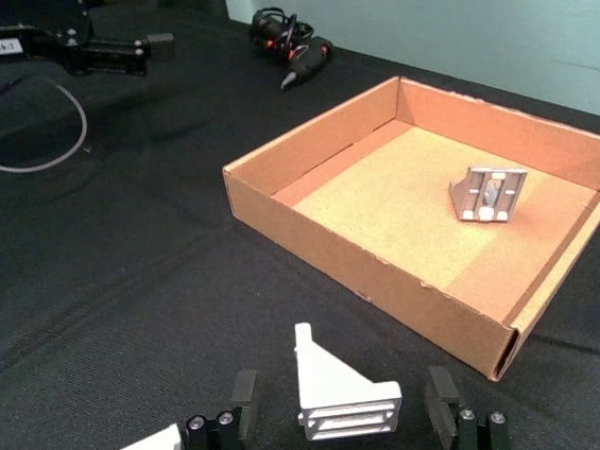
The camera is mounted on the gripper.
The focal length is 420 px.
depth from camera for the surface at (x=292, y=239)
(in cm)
Maybe 26.1 centimeters.

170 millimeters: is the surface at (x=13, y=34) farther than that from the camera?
Yes

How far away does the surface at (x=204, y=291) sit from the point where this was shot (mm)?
Approximately 252 millimeters.

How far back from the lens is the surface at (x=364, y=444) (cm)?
Roughly 18.0 centimeters.

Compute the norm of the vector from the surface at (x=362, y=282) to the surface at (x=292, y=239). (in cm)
About 5.5 centimeters.

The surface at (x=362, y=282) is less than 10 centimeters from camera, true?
No

